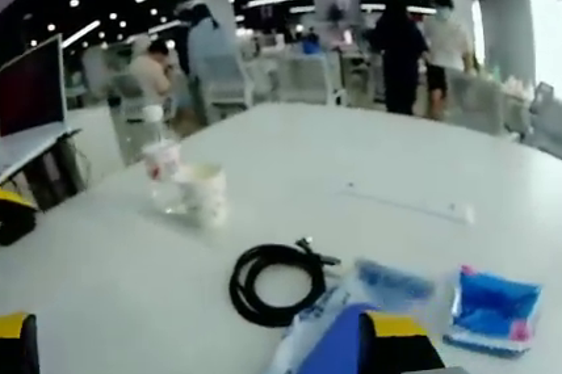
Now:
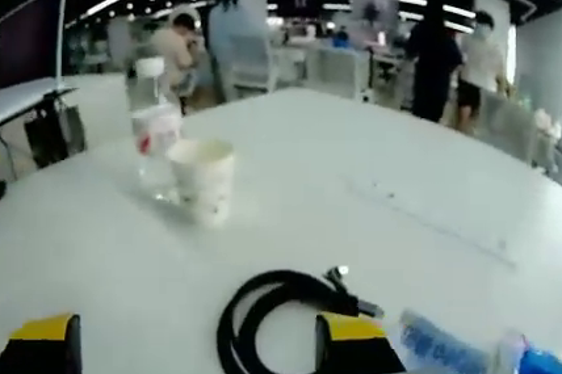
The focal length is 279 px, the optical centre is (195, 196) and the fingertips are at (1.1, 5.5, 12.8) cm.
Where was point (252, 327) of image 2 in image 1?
[251, 280]
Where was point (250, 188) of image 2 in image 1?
[240, 196]
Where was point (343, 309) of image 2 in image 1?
[312, 264]
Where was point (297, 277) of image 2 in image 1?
[277, 248]
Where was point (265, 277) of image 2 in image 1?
[255, 250]
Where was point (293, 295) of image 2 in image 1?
[277, 260]
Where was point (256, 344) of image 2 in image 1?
[255, 290]
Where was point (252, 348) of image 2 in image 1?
[253, 293]
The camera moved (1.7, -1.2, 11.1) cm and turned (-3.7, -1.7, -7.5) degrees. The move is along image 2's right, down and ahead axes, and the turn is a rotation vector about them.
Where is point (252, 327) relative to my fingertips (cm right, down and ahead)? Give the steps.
In image 1: (251, 280)
Lens distortion: too large to triangulate
Estimated depth ≈ 17.6 cm
Right of the camera ≈ 3.9 cm
Down from the camera ≈ 9.1 cm
Offset = (right, down, depth) - fingertips = (3.9, 9.1, 17.6) - (1.1, 5.5, 12.8) = (2.8, 3.6, 4.8) cm
Would the fingertips close on that exact spot? no
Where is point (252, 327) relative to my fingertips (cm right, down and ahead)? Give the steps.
In image 1: (251, 280)
Lens distortion: too large to triangulate
Estimated depth ≈ 17.6 cm
Right of the camera ≈ 4.0 cm
Down from the camera ≈ 9.1 cm
Offset = (right, down, depth) - fingertips = (4.0, 9.1, 17.6) - (1.1, 5.5, 12.8) = (2.9, 3.6, 4.8) cm
Would the fingertips close on that exact spot? no
